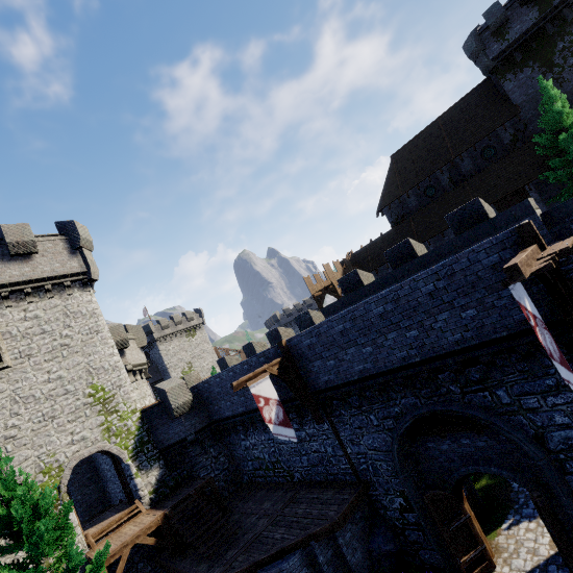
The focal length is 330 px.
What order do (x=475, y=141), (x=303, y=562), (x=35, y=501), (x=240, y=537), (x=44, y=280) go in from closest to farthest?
(x=35, y=501) < (x=303, y=562) < (x=240, y=537) < (x=44, y=280) < (x=475, y=141)

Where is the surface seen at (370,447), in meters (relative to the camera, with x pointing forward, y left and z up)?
(13.79, -3.51, -6.78)

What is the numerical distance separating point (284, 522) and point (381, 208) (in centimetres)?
3408

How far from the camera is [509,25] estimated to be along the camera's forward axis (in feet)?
97.0

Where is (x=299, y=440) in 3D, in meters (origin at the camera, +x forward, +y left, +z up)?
(16.51, -0.65, -7.79)

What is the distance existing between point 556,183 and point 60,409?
38.1 m

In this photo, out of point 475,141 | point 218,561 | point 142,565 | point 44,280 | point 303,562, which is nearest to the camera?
point 303,562

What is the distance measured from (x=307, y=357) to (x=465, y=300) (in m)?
6.80

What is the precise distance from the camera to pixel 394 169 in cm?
4033

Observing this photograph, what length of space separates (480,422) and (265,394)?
7.41 metres

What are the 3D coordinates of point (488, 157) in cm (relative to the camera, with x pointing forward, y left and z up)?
(3283, -1921, 1218)

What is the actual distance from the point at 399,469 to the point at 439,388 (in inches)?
160

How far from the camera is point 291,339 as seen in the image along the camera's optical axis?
48.7 feet

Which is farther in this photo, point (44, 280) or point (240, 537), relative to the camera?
point (44, 280)

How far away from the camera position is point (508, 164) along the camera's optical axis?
3015 cm

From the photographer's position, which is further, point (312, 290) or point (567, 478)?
point (312, 290)

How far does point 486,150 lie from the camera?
32885mm

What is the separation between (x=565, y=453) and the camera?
9.42 meters

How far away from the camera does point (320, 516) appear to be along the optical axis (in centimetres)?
1311

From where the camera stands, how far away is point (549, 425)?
376 inches

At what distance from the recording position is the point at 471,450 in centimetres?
1207

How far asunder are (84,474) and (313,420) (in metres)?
18.3

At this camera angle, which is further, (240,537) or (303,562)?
(240,537)
